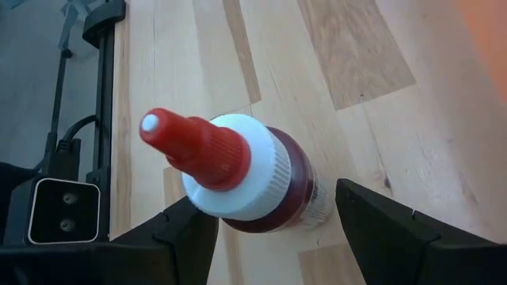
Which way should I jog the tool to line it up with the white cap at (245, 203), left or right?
Should be left.

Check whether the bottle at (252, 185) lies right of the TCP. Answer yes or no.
no

